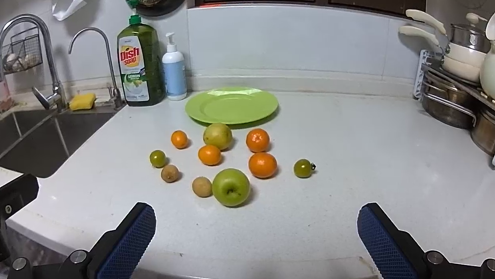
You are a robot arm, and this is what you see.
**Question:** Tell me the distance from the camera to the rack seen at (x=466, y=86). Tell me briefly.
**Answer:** Its depth is about 45.1 cm.

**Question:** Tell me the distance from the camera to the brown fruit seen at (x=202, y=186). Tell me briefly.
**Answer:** Its depth is about 32.9 cm.

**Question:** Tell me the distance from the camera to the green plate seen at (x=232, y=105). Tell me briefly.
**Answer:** Its depth is about 61.4 cm.

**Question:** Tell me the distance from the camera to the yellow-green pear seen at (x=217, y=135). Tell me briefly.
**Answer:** Its depth is about 42.0 cm.

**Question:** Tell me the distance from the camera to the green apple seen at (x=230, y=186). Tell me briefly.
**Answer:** Its depth is about 30.3 cm.

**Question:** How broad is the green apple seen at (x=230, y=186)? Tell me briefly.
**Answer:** Looks like 4.9 cm.

